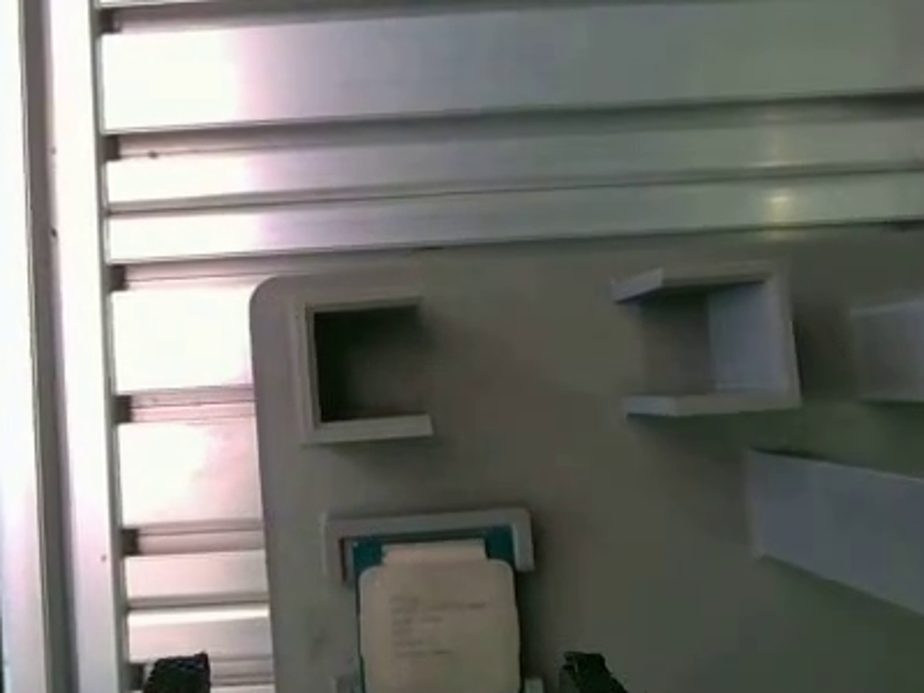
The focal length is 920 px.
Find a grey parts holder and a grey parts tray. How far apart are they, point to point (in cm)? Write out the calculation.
Grey parts holder: at (714, 322), depth ≈ 26.5 cm
Grey parts tray: at (488, 391), depth ≈ 27.0 cm
Offset in the image plane ≈ 6.8 cm
Depth offset = 27.0 - 26.5 = 0.5 cm
Total distance = √(offset in the image plane² + depth offset²) = √(6.8² + 0.5²) = 6.8 cm
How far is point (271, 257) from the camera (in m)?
0.281
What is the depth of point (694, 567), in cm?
26.7
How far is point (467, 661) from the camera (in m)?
0.250
